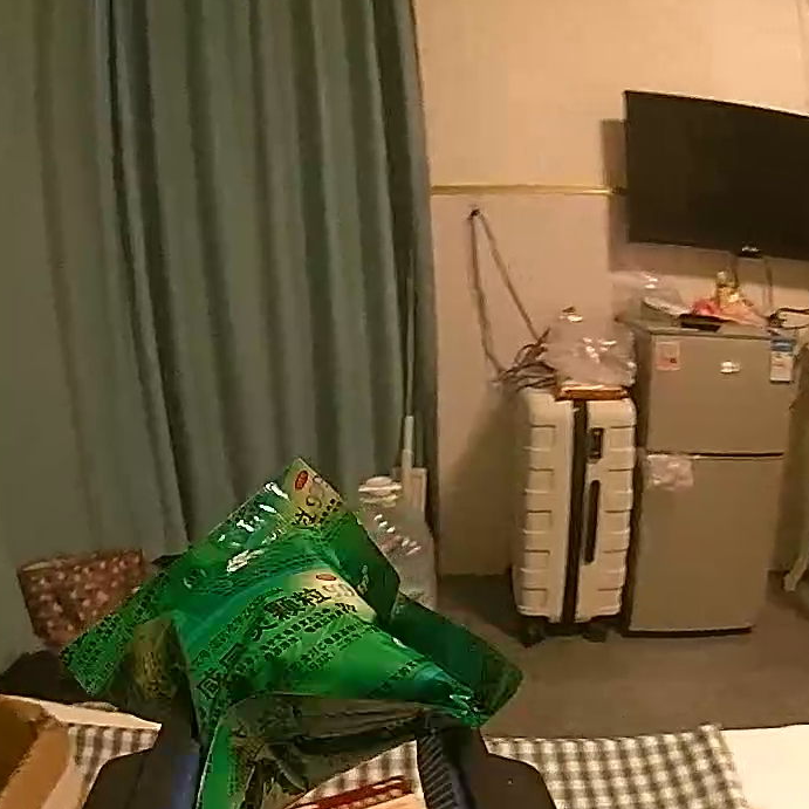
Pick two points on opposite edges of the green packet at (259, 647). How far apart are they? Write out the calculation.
Real size ≈ 4.5 cm
Edge pixels: (184, 553), (353, 765)
Apparent size = √((353 - 184)² + (765 - 553)²) = 271 px
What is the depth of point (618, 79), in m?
1.599
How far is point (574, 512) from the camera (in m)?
1.655
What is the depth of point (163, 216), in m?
2.008
